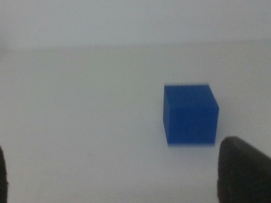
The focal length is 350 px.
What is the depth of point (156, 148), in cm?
39.1
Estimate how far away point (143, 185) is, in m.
0.34
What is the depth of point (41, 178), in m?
0.36
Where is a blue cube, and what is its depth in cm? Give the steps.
Pixel: (190, 115)
Endpoints: (191, 84), (191, 144)
Size in the image = 144 - 84 = 60 px
Actual size ≈ 6.8 cm
Distance = focal length × actual size / size in the image = 350 × 6.8 / 60 = 39.7 cm
